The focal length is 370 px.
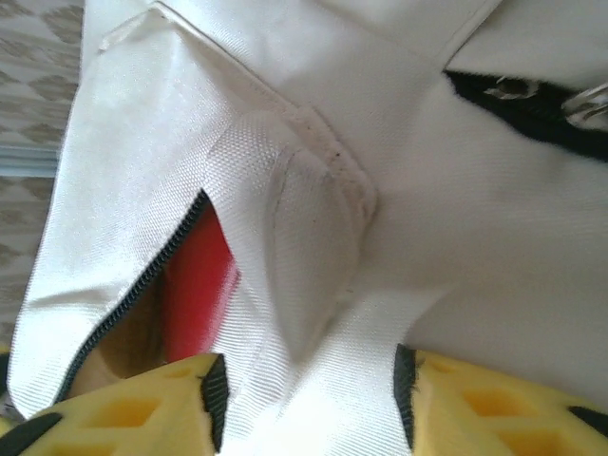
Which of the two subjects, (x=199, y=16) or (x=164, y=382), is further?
(x=199, y=16)

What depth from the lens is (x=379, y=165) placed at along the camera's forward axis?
10.0 centimetres

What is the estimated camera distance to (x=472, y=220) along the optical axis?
0.278ft

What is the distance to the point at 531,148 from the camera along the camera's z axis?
0.078 metres

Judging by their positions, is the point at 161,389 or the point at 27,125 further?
the point at 27,125

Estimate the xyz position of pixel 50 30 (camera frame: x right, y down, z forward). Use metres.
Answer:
(-0.330, -0.254, 0.473)

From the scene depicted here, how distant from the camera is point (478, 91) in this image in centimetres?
8.5

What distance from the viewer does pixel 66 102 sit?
0.605 meters

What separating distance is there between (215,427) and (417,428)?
0.149 feet

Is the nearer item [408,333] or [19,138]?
[408,333]

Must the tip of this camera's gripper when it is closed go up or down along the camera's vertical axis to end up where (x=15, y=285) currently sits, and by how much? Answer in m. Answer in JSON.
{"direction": "down", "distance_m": 0.067}

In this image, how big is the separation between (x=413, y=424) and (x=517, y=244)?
0.046m

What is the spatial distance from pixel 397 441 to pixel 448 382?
1.26 inches

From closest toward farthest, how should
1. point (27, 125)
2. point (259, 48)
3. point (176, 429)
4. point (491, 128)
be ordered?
1. point (176, 429)
2. point (491, 128)
3. point (259, 48)
4. point (27, 125)

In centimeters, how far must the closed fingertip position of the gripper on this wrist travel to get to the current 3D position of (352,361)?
1.4

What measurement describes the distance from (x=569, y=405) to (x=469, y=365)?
0.019 meters

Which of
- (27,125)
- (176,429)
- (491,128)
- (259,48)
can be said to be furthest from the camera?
(27,125)

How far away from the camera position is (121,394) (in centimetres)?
7.0

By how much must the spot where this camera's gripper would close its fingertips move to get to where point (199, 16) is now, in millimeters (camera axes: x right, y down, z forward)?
(-44, -119, 53)

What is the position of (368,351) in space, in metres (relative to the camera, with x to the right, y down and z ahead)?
(0.016, 0.033, 0.098)

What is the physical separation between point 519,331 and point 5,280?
811 millimetres

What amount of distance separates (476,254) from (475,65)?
44mm

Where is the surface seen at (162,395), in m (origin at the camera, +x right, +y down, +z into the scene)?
(-0.027, 0.032, 0.070)

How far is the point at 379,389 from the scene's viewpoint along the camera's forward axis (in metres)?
0.096

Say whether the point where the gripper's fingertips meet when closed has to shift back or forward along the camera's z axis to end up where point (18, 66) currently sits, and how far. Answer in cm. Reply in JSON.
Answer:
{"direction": "forward", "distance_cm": 42.2}

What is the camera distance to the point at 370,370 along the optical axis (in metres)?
0.097

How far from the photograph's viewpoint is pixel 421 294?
0.091 metres
